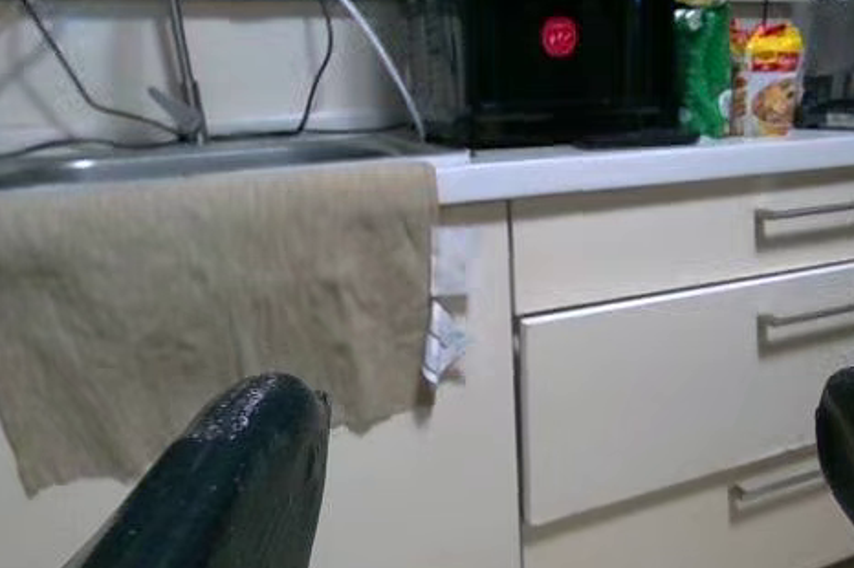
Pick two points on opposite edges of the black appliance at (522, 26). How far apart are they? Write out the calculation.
Real span ≈ 34.6 cm
Edge pixels: (411, 26), (673, 26)
Apparent span = 673 − 411 = 262 px
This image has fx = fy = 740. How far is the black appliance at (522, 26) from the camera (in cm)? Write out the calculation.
Distance from the camera = focal length × real span ÷ apparent span = 740 × 34.6 ÷ 262 = 97.7 cm
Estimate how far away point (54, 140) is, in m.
1.061
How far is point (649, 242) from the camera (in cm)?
83.9
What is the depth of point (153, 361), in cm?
65.6
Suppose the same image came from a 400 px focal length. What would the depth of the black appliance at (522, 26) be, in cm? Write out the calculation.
Distance from the camera = focal length × real span ÷ apparent span = 400 × 34.6 ÷ 262 = 52.8 cm
